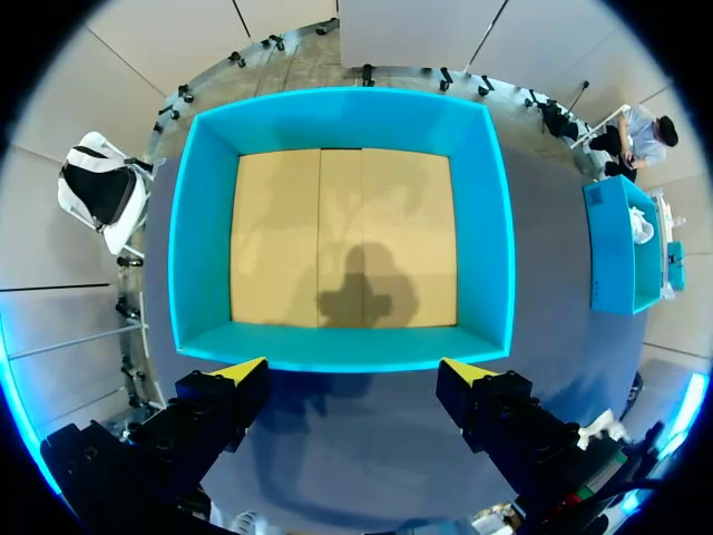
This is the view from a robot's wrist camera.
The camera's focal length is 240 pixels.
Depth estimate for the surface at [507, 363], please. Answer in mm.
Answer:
About 347 mm from the camera.
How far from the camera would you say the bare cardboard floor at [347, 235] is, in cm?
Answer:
Around 34.0 cm.
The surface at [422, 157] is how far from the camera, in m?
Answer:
That's 0.339 m.
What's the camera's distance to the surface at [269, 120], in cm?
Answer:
I'd say 25.3 cm.
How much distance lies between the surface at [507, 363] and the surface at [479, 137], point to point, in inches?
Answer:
Roughly 14.9 in.
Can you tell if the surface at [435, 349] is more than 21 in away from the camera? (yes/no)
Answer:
No.
